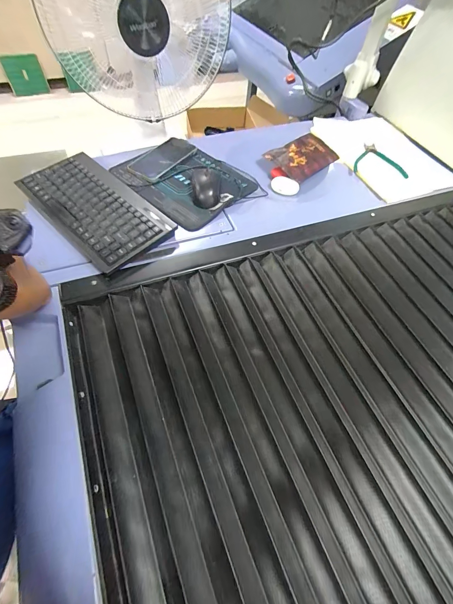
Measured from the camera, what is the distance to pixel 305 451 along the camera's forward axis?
360mm

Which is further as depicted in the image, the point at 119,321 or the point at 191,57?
the point at 191,57

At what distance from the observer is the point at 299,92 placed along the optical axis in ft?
4.254

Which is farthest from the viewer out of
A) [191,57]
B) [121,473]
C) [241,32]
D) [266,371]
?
[241,32]

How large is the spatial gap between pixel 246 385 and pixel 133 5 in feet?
3.055

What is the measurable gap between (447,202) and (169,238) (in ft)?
2.068

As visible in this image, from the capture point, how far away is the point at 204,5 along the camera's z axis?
109.3 cm

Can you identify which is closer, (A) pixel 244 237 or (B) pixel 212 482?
(B) pixel 212 482

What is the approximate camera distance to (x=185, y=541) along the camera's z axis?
0.293 meters

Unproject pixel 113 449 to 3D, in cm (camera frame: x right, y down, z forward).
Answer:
(-13.6, 17.8, 34.4)

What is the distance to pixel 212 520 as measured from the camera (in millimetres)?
314

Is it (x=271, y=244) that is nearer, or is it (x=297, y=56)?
(x=271, y=244)

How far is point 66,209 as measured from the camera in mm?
499

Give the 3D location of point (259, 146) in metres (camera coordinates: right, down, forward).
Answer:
(0.083, -0.389, 0.714)

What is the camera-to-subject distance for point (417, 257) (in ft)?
1.815

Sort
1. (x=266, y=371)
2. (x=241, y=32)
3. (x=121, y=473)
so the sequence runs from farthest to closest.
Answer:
(x=241, y=32) → (x=266, y=371) → (x=121, y=473)

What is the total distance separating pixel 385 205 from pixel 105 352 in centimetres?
63.0

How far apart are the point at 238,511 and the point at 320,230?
48.3 centimetres

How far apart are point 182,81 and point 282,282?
799mm

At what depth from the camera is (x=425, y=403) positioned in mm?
403

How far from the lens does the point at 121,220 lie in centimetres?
49.3

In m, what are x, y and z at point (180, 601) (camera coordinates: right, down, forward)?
(-0.042, 0.274, 0.262)

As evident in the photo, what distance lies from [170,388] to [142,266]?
0.207 meters
